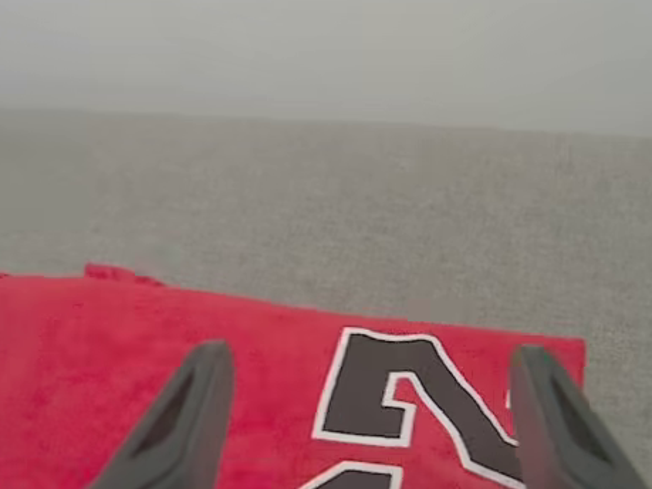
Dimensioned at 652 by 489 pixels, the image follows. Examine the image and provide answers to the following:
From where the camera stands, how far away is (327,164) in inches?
15.91

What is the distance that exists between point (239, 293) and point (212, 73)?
401mm

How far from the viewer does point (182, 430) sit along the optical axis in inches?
3.51

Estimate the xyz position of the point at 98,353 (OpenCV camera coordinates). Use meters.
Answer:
(-0.077, 0.037, 0.242)

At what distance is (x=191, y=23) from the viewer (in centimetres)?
64.0

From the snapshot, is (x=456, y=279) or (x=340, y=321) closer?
(x=340, y=321)

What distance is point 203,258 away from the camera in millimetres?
343

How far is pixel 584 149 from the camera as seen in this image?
15.67 inches

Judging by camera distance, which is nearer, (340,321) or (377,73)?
(340,321)

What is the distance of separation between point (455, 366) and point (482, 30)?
0.412 meters

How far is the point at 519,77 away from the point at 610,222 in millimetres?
284

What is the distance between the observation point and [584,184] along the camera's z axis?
1.208 feet

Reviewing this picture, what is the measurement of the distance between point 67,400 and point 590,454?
18.9cm

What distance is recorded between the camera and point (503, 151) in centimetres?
40.4

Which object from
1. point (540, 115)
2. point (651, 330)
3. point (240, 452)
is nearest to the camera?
point (240, 452)

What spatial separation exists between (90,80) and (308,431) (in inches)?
23.40

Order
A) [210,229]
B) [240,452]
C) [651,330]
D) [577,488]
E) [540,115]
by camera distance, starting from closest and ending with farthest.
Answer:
[577,488] < [240,452] < [651,330] < [210,229] < [540,115]

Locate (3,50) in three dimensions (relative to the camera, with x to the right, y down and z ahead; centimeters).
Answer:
(-32.3, -19.5, 72.0)

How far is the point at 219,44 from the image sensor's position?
2.123 feet

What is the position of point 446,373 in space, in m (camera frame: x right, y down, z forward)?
(0.039, 0.042, 0.228)

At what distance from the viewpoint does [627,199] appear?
354mm

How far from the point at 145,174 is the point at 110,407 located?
20.7 centimetres

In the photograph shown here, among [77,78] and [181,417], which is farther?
[77,78]
